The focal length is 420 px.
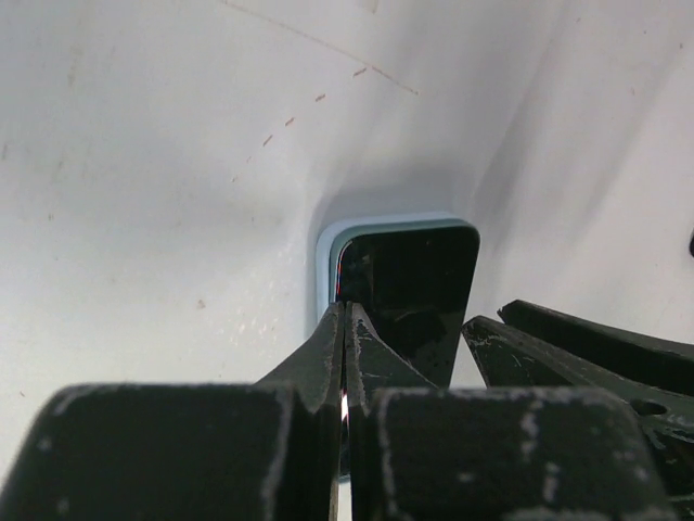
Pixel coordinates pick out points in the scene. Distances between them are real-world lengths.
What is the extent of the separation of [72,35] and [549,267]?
0.249 metres

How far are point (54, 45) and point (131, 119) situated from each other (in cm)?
2.8

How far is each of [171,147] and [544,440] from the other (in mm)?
151

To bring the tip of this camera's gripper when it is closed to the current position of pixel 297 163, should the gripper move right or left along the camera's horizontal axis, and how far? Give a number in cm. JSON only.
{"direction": "left", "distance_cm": 1.9}

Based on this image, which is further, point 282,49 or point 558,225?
point 558,225

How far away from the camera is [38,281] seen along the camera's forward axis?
14.8cm

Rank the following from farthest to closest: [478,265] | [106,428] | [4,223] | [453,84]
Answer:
[478,265]
[453,84]
[4,223]
[106,428]

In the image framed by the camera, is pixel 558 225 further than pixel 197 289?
Yes

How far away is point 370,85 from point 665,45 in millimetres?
174

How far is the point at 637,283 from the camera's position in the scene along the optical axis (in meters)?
0.295

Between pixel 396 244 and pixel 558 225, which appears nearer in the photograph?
pixel 396 244

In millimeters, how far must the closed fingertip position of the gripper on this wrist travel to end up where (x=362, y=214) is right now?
57

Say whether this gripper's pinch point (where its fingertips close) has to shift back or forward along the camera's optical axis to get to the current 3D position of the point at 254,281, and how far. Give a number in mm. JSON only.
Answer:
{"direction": "forward", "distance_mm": 31}

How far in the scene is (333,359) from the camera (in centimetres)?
9.4

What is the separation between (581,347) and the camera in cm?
18.4

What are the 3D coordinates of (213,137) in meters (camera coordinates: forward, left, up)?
(0.153, 0.050, 0.046)

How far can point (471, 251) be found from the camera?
0.197m

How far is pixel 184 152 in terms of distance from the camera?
152 mm

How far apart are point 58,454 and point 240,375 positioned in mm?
171

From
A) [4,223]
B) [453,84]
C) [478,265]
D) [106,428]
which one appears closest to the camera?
[106,428]

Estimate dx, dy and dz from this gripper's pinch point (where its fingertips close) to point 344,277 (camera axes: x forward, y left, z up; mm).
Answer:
(26, 1, 12)

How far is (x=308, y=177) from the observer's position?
17.3cm

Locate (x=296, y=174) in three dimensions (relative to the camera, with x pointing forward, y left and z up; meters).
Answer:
(0.171, 0.022, 0.036)

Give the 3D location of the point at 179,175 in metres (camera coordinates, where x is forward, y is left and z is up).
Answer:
(0.154, 0.062, 0.032)

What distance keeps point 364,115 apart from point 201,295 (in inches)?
3.93

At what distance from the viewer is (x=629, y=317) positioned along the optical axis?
0.307 metres

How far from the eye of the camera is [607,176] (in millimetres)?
244
